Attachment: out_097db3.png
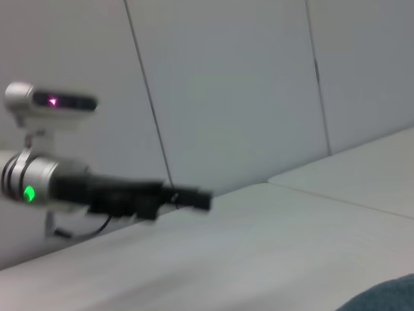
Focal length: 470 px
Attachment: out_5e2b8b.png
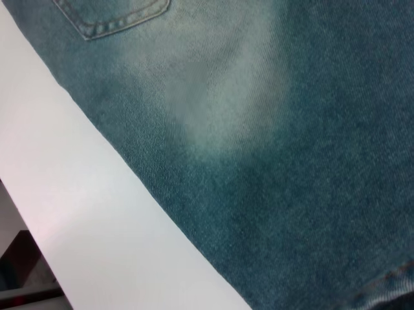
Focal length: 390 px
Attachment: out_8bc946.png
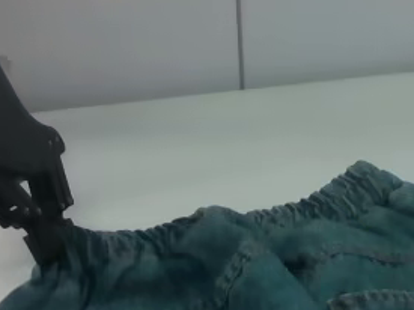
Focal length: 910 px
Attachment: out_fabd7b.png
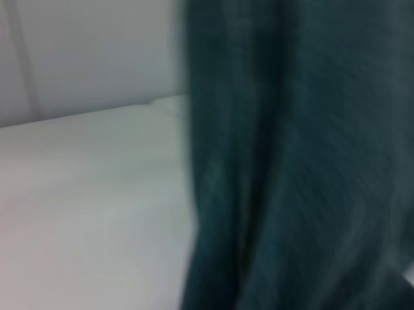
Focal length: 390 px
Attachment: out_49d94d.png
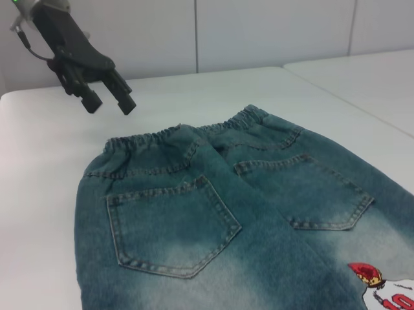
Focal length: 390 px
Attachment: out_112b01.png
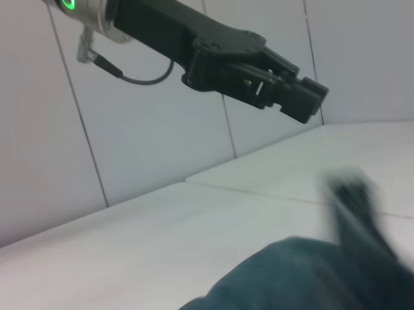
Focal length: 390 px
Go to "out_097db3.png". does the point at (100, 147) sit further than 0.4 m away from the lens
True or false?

True

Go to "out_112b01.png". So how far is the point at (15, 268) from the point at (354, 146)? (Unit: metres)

0.76

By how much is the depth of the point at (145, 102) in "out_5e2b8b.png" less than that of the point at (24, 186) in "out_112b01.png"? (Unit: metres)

0.50

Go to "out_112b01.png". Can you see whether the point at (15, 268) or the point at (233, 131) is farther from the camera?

point at (233, 131)

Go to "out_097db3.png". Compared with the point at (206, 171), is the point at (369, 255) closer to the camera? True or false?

True

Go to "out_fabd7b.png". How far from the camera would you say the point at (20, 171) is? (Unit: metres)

0.45

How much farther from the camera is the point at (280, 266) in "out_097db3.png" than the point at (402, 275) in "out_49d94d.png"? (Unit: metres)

0.24

